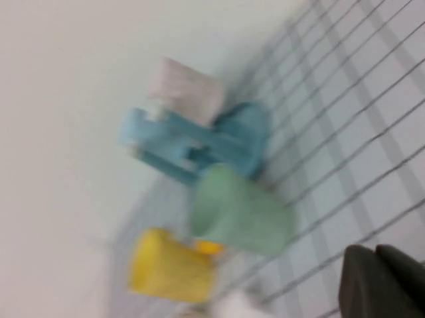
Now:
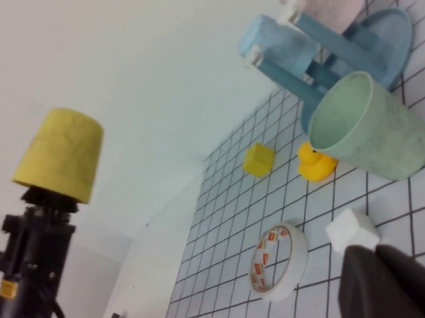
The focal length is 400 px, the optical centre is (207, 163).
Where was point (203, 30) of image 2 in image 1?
[89, 119]
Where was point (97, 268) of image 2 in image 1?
out of view
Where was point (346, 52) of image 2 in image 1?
[215, 139]
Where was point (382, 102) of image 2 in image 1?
[242, 188]
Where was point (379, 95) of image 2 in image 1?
[238, 182]
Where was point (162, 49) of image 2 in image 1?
[48, 138]
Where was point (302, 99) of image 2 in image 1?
[183, 183]
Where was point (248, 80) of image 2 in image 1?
[139, 162]
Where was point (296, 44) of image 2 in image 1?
[172, 133]
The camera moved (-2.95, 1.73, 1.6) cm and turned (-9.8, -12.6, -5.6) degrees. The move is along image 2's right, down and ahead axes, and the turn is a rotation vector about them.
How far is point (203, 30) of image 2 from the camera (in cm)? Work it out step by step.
Same point in image 1: (89, 119)
Lens distortion: small
Without the rotation = (89, 119) rotated by (9.8, 12.6, 5.6) degrees = (186, 44)
Shift in x = 186 - 203 = -17 px
Pixels from centre = 186 - 207 = -21 px
Depth = (focal length · move right - pixels from centre · move ahead) / shift = (400 · (-2.95) - (-21) · 1.6) / (-17) = (-1180 - (-33.6)) / (-17) = -1146.4 / (-17) = 67.4 cm
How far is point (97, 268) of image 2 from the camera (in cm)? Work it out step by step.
Same point in image 1: out of view, so can't triangulate
Estimated depth ≈ 140.3 cm
